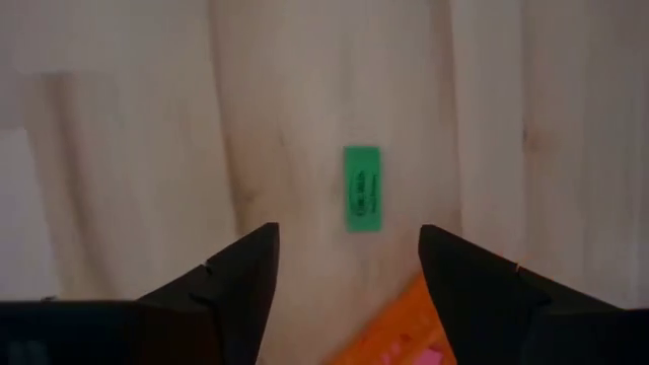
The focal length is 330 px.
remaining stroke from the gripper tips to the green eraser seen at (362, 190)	8.7cm
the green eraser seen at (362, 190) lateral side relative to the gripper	right
